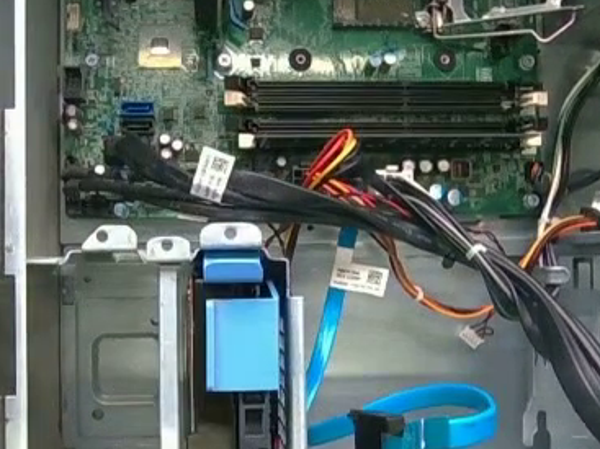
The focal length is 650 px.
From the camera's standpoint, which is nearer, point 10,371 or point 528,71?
point 10,371

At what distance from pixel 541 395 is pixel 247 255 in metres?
0.183

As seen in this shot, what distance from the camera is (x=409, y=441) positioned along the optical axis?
0.203 m

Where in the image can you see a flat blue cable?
(420, 426)

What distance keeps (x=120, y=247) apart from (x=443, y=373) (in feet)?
0.758

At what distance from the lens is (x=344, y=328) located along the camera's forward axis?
350mm

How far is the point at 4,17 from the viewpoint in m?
0.168

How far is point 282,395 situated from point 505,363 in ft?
0.675

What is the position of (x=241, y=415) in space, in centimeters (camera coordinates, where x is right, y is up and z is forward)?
(-1.7, -5.6, 18.9)

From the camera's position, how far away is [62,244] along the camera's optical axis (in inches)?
12.81

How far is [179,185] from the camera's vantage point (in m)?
0.260

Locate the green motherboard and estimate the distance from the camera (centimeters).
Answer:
(363, 17), 34.2 centimeters

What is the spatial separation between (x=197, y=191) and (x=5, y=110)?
0.100 m

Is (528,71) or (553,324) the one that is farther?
(528,71)

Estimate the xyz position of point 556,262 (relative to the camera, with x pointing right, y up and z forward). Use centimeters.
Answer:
(12.4, -1.8, 32.9)

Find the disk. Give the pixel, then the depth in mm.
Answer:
(241,340), 185 mm

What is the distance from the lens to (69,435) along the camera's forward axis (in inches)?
12.66

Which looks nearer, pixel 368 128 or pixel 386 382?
pixel 368 128

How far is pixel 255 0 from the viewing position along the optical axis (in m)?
0.335

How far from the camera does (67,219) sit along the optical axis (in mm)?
321
